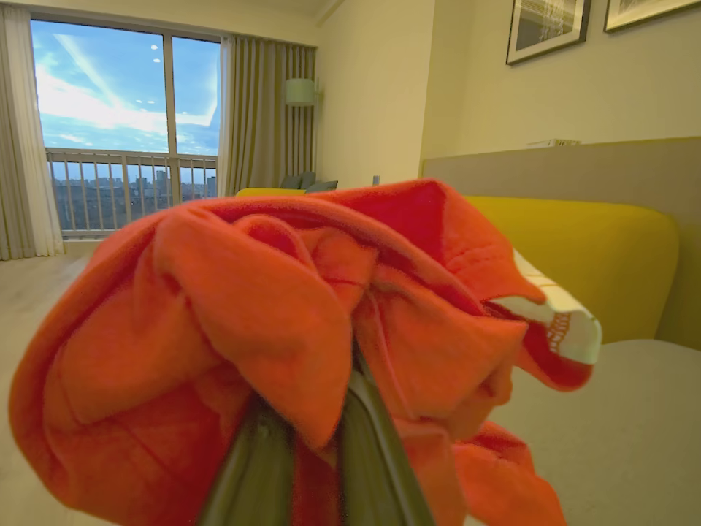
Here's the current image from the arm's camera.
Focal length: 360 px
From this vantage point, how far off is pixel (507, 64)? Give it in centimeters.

211.6

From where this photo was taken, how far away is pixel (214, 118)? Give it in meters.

3.781

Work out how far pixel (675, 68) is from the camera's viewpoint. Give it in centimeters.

144.9

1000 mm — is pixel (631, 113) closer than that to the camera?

No.

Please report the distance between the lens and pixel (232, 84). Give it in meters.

3.521

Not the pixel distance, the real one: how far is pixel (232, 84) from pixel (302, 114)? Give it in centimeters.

77.2

